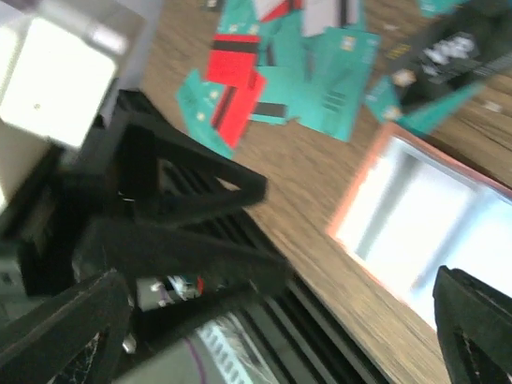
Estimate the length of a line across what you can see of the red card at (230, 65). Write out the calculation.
True size ≈ 5.6 cm
Endpoints: (226, 86), (237, 34)
Size in the image = √((237 − 226)² + (86 − 34)²) = 53 px
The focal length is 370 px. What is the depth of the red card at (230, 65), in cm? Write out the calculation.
Depth = focal length × true size ÷ size in the image = 370 × 5.6 ÷ 53 = 39.1 cm
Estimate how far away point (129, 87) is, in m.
0.599
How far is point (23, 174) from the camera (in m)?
0.133
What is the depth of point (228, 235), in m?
0.400
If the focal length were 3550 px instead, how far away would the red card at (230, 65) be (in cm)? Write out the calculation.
Depth = focal length × true size ÷ size in the image = 3550 × 5.6 ÷ 53 = 375.1 cm
